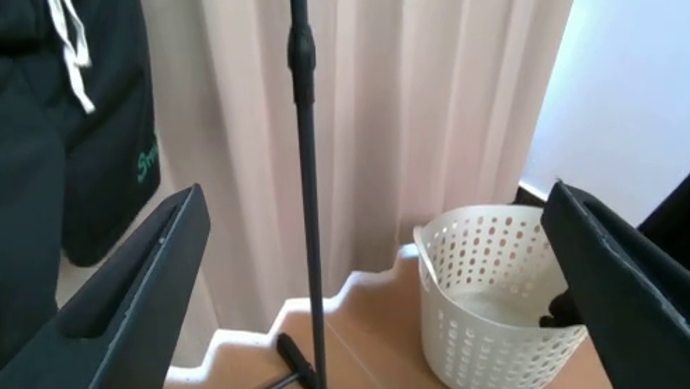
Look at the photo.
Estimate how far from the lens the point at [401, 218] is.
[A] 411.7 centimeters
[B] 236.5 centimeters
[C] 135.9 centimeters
C
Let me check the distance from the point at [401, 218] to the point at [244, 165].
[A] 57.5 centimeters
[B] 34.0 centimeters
A
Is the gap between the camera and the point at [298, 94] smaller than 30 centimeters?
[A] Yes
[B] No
B
